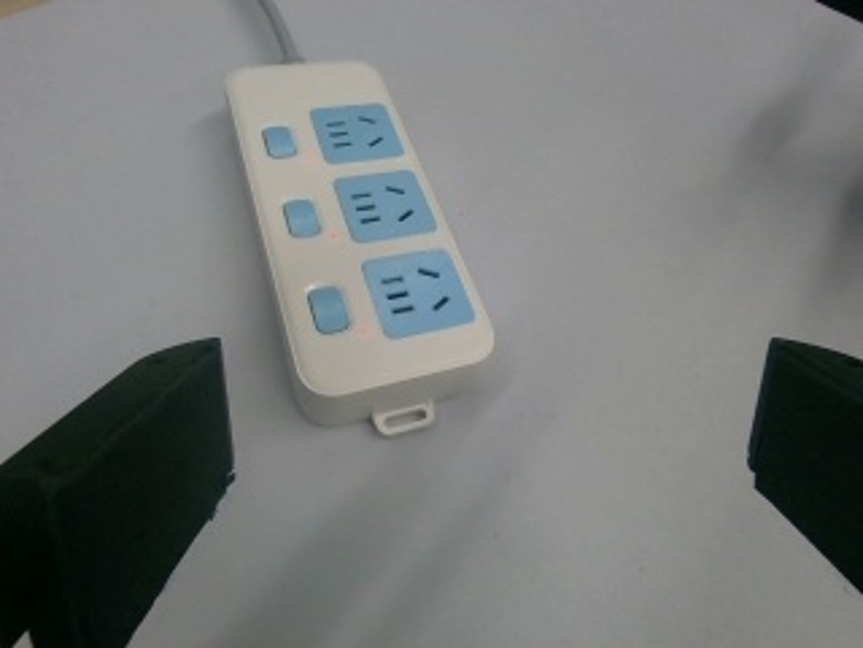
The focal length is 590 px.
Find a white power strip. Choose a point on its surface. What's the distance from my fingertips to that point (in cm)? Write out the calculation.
Where the fingertips would meet: at (487, 363), depth ≈ 11.4 cm
White power strip: at (387, 330), depth ≈ 20.6 cm
Ahead = object depth - fingertip depth = 20.6 - 11.4 = 9.2 cm
Right of the fingertips ≈ -2.7 cm
Down from the fingertips ≈ -0.5 cm
Straight-line distance = √(ahead² + right² + down²) = √(9.2² + (-2.7)² + (-0.5)²) = 9.6 cm
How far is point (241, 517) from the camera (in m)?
0.193
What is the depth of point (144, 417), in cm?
7.0
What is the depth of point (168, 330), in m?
0.221
